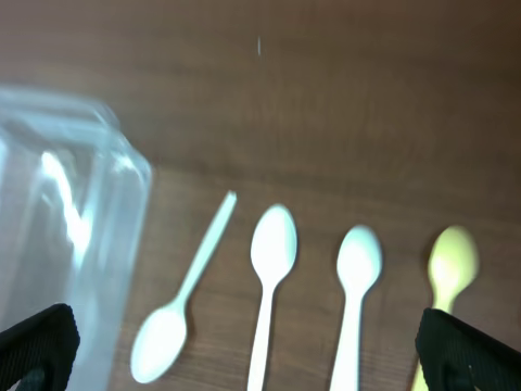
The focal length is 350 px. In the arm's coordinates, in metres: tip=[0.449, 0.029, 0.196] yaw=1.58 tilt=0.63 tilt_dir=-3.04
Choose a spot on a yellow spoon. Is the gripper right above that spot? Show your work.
Yellow spoon: at (453, 265)
Going straight down, the gripper lands at: (264, 284)
Offset right in the picture ≈ 0.147 m
Offset up in the picture ≈ 0.017 m
Picture right, in the arm's axes = (cos(yaw), sin(yaw)) = (cos(1.58), sin(1.58)) = (-0.009, 1.000)
Picture up, in the arm's axes = (-sin(yaw), cos(yaw)) = (-1.000, -0.009)
Move = offset right × picture right + offset up × picture up = 0.147 × (-0.009, 1.000) + 0.017 × (-1.000, -0.009) = (-0.018, 0.147) m
Goal = tip + move = (0.449, 0.029) + (-0.018, 0.147) = (0.431, 0.176) m
Distance to move = √((-0.018)² + 0.147²) = 0.148 m
Lined up (within 0.02 m)? 0.148 ≥ 0.02, so no
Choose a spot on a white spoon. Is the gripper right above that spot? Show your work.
White spoon: at (275, 240)
Going straight down, the gripper lands at: (264, 284)
Offset right in the picture ≈ 0.008 m
Offset up in the picture ≈ 0.037 m
Picture right, in the arm's axes = (cos(yaw), sin(yaw)) = (cos(1.58), sin(1.58)) = (-0.009, 1.000)
Picture up, in the arm's axes = (-sin(yaw), cos(yaw)) = (-1.000, -0.009)
Move = offset right × picture right + offset up × picture up = 0.008 × (-0.009, 1.000) + 0.037 × (-1.000, -0.009) = (-0.037, 0.008) m
Goal = tip + move = (0.449, 0.029) + (-0.037, 0.008) = (0.412, 0.037) m
Distance to move = √((-0.037)² + 0.008²) = 0.038 m
Lined up (within 0.02 m)? 0.038 ≥ 0.02, so no
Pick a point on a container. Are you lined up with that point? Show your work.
Container: at (26, 174)
Going straight down, the gripper lands at: (264, 284)
Offset right in the picture ≈ -0.228 m
Offset up in the picture ≈ 0.100 m
Picture right, in the arm's axes = (cos(yaw), sin(yaw)) = (cos(1.58), sin(1.58)) = (-0.009, 1.000)
Picture up, in the arm's axes = (-sin(yaw), cos(yaw)) = (-1.000, -0.009)
Move = offset right × picture right + offset up × picture up = -0.228 × (-0.009, 1.000) + 0.100 × (-1.000, -0.009) = (-0.098, -0.229) m
Goal = tip + move = (0.449, 0.029) + (-0.098, -0.229) = (0.351, -0.200) m
Distance to move = √((-0.098)² + (-0.229)²) = 0.249 m
Lined up (within 0.02 m)? 0.249 ≥ 0.02, so no
